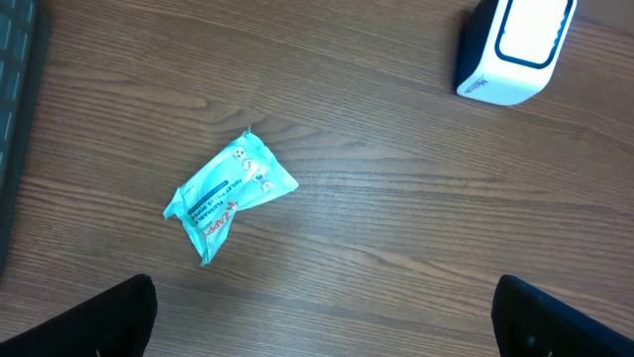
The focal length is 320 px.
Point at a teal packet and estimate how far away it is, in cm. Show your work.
Position in the image: (243, 178)
Edge pixels: (186, 231), (273, 156)
Size in pixels = √((273 − 186)² + (231 − 156)²) = 115 px
Physical size ≈ 11.7 cm
Depth = focal length × physical size / size in pixels = 320 × 11.7 / 115 = 32.6 cm
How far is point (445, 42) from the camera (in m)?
0.412
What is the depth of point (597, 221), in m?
0.429
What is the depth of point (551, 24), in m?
0.344
